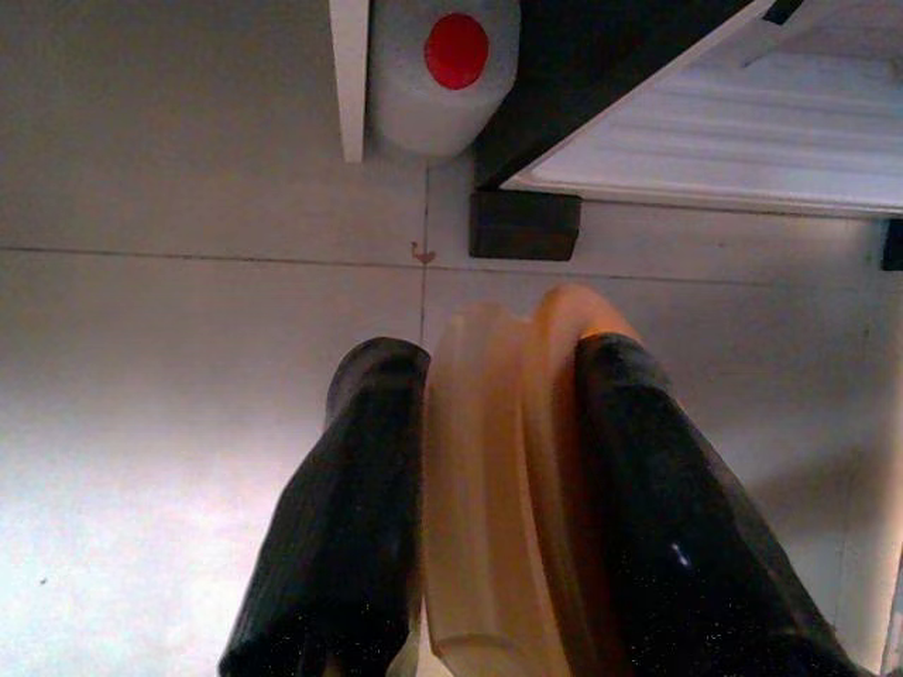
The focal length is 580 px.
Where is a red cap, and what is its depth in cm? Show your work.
Location: (455, 50)
Edge pixels: (428, 40), (486, 63)
Apparent size = sqrt((486 - 428)**2 + (63 - 40)**2) = 62 px
Actual size ~ 4.2 cm
Distance = focal length * actual size / apparent size = 580 * 4.2 / 62 = 39.3 cm
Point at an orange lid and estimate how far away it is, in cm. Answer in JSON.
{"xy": [517, 492], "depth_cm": 6.9}
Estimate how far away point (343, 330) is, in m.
0.596
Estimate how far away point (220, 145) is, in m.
0.556
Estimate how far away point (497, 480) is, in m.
0.071
